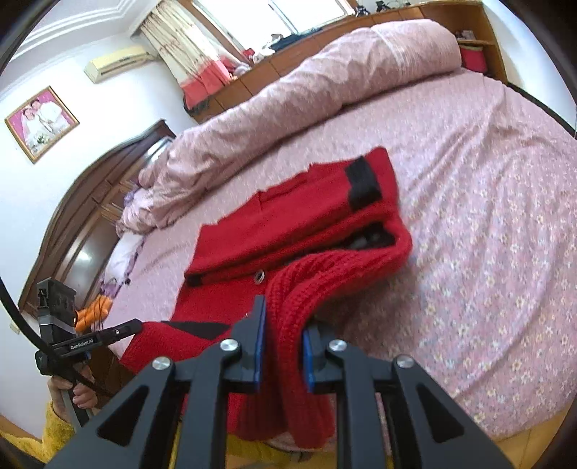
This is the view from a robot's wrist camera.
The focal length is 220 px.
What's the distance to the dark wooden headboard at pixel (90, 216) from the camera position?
113 cm
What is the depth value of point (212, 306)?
35 cm
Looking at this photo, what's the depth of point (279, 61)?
160 cm
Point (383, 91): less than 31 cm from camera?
no
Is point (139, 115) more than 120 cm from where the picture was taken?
yes
